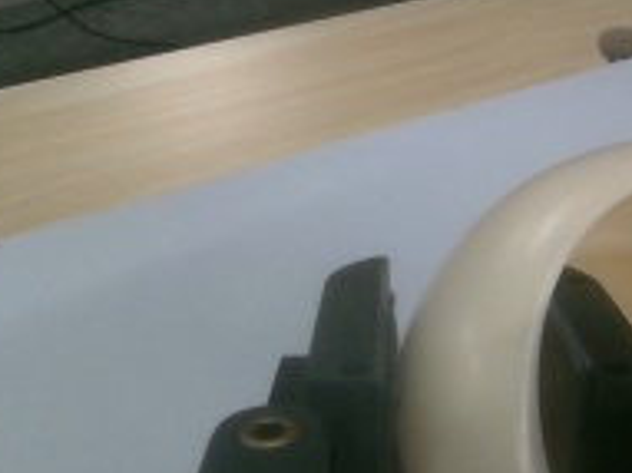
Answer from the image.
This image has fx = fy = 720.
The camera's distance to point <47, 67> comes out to 132.9 cm.
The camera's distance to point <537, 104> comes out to 34.1 cm.
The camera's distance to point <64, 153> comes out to 32.4 cm.
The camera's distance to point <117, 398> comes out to 23.1 cm.
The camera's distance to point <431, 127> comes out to 32.2 cm.
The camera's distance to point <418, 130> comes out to 32.0 cm.
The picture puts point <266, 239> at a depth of 27.5 cm.
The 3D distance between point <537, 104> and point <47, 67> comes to 116.6 cm.
